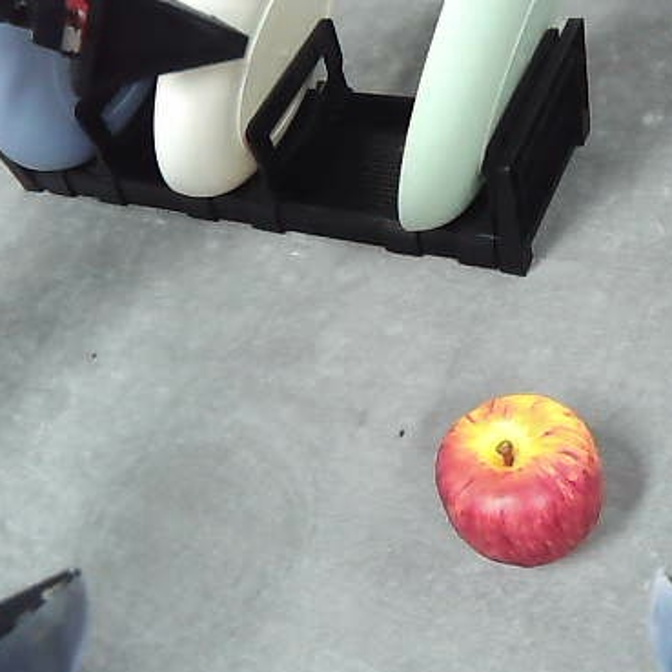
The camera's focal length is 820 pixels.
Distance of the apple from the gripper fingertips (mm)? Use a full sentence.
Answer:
The Euclidean distance from the gripper fingertips to the apple is 211 mm.
